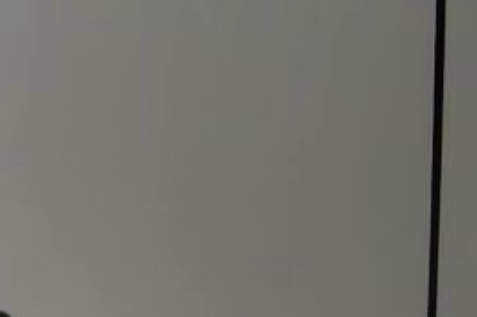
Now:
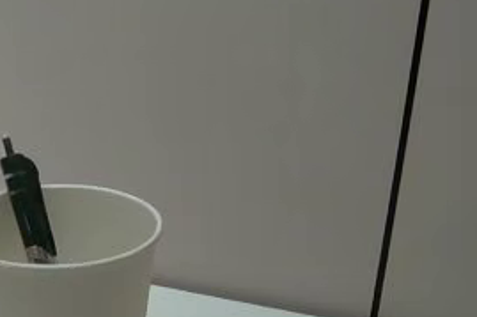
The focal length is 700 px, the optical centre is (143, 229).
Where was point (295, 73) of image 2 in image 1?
[302, 190]
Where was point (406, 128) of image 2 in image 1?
[433, 243]
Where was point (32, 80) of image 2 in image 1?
[23, 211]
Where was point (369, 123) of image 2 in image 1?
[391, 239]
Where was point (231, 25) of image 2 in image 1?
[229, 143]
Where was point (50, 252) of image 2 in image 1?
out of view
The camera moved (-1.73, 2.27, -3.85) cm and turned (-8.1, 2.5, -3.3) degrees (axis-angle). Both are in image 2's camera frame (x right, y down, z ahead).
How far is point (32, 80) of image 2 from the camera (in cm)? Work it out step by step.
In image 1: (23, 211)
Lens distortion: small
Corrected for the turn = (23, 211) rotated by (8.1, -2.5, 3.3) degrees = (-7, 102)
Disparity in x = -7 - 32 = -39 px
Pixels from centre = -7 - 143 = -150 px
Depth = (focal length · move right - pixels from centre · move ahead) / disparity = (700 · (-1.73) - (-150) · (-3.85)) / (-39) = (-1211 - 577.5) / (-39) = -1788.5 / (-39) = 45.9 cm
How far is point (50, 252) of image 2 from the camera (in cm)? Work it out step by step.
In image 1: out of view, so can't triangulate
Depth ≈ 32.0 cm
